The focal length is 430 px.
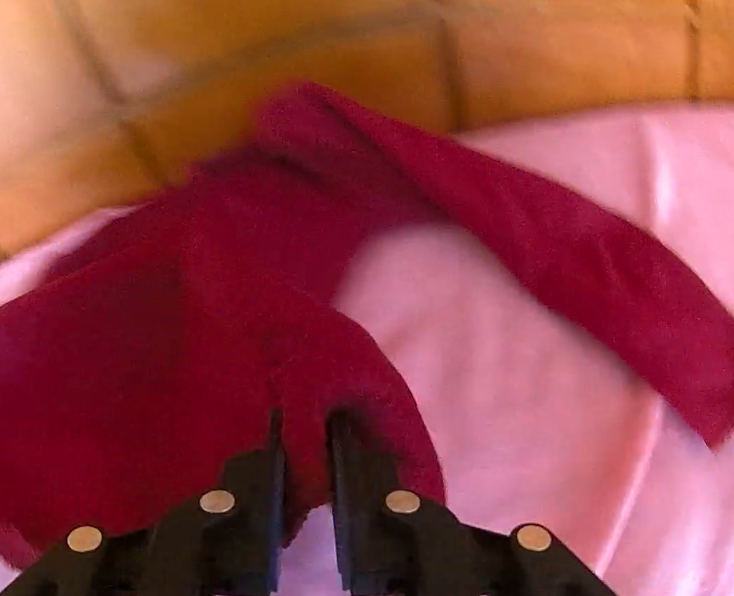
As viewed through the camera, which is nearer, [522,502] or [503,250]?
[522,502]

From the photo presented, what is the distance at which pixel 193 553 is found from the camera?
5.6 cm

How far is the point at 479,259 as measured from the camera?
290 millimetres

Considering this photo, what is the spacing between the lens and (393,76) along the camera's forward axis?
46.9cm

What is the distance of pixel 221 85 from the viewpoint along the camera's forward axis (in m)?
0.457

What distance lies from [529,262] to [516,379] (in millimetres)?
77

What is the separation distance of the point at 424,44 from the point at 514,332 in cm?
36.9

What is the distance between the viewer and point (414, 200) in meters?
0.316

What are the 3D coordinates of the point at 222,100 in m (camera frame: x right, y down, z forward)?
(-0.167, -0.246, 0.470)

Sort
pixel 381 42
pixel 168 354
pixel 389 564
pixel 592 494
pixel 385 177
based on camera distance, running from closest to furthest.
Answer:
1. pixel 389 564
2. pixel 592 494
3. pixel 168 354
4. pixel 385 177
5. pixel 381 42

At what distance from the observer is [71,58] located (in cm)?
38.8

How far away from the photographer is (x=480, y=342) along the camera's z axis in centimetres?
24.6

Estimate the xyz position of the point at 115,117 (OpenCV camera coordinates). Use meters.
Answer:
(-0.317, -0.246, 0.461)

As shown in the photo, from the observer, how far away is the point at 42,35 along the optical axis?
35.4 centimetres

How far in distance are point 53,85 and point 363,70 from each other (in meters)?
0.403

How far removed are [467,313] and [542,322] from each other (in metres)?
0.047

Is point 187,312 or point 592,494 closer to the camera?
point 592,494

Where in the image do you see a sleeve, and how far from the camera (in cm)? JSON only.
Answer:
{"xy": [617, 280], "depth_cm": 22.9}
